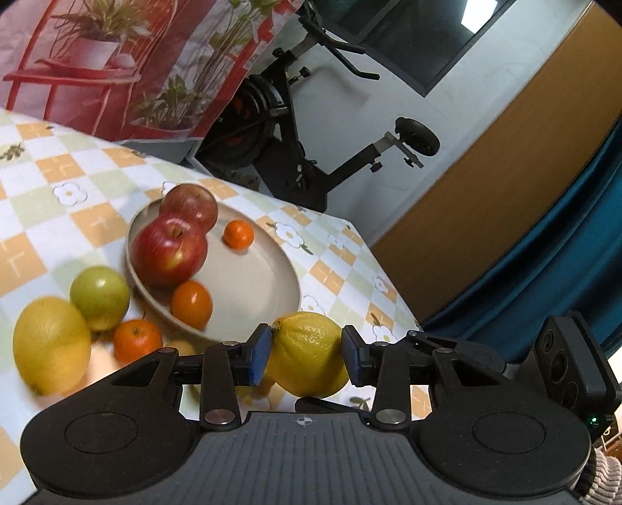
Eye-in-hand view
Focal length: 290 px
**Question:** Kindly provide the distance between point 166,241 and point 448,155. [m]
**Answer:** 1.377 m

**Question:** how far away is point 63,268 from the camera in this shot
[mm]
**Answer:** 181 mm

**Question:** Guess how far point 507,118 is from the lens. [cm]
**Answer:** 61.4 cm

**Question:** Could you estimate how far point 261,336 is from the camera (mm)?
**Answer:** 129 mm

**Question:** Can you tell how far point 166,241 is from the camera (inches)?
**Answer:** 8.1 in

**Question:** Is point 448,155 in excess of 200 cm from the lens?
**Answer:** No

